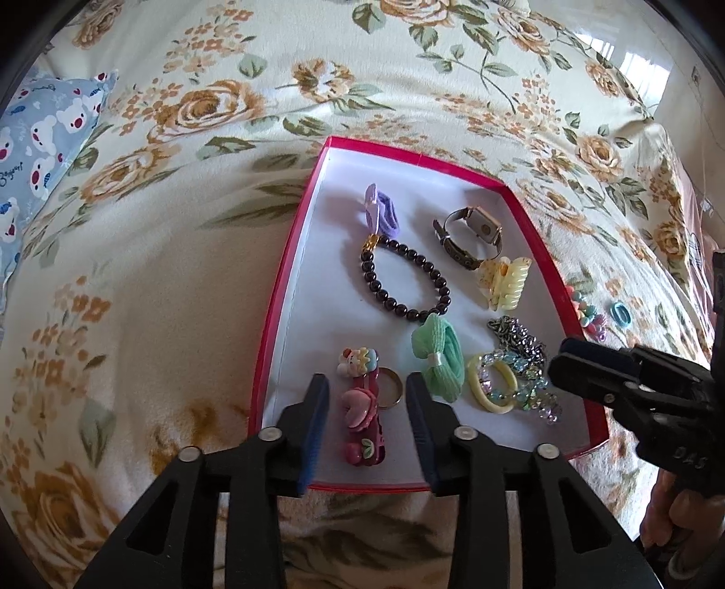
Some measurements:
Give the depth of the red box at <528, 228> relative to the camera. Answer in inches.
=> Looks like 9 inches.
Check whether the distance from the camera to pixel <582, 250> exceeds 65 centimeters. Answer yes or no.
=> no
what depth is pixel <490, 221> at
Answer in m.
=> It's about 0.22 meters away.
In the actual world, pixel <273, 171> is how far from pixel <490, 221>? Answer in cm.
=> The distance is about 22 centimeters.
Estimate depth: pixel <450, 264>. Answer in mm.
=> That's 208 millimeters.
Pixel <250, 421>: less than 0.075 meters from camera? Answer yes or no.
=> no
